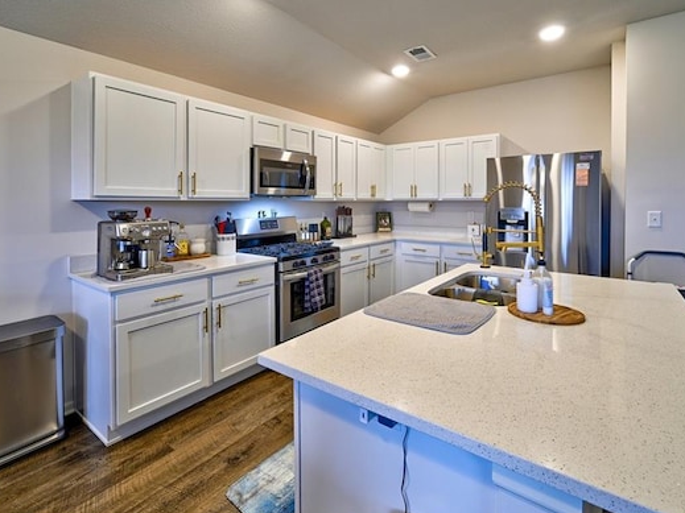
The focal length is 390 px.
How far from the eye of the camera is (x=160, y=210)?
2.93m

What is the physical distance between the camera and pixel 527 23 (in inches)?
115

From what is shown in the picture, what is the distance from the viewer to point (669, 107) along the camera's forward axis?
287 cm

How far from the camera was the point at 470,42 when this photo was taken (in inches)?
128

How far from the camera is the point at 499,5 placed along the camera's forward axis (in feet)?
8.79

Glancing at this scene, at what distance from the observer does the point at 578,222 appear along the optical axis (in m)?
3.27

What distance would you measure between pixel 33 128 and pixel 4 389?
4.91 feet

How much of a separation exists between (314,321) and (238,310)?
85 centimetres

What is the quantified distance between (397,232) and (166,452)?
3.84 meters

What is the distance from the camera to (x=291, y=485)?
6.11ft

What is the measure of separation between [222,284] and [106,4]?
1787 millimetres

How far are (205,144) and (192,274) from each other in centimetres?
100

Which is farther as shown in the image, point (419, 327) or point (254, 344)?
point (254, 344)

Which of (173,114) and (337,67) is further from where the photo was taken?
(337,67)

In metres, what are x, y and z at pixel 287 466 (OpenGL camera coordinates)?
(-0.29, -1.10, -2.01)

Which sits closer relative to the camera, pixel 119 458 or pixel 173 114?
pixel 119 458

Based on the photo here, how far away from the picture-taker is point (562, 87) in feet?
13.2

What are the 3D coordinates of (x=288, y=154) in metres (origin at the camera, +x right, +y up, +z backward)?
(-0.49, 0.91, -3.47)

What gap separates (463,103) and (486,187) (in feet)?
4.15

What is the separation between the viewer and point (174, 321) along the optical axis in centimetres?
243

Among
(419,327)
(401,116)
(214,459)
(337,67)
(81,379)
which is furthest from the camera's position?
(401,116)

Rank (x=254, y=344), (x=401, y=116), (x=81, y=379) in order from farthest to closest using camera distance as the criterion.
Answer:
(x=401, y=116) > (x=254, y=344) > (x=81, y=379)

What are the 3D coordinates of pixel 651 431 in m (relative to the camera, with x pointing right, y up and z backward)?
(0.62, -0.35, -0.77)
